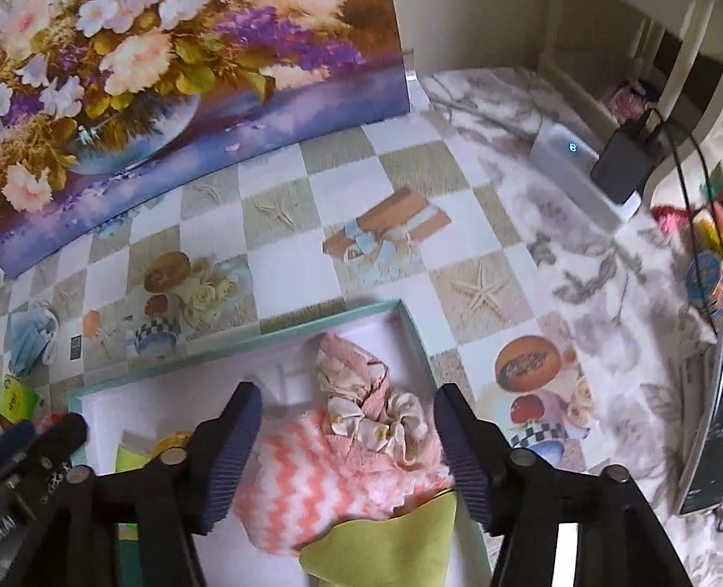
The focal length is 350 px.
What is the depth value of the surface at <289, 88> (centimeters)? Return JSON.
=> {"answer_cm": 28.2}
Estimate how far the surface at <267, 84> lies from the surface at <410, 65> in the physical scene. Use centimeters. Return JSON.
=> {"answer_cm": 16.6}
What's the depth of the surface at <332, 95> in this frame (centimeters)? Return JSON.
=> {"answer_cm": 29.7}
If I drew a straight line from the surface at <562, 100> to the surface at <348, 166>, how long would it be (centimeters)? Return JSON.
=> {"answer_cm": 29.6}
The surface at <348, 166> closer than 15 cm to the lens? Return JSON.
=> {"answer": false}
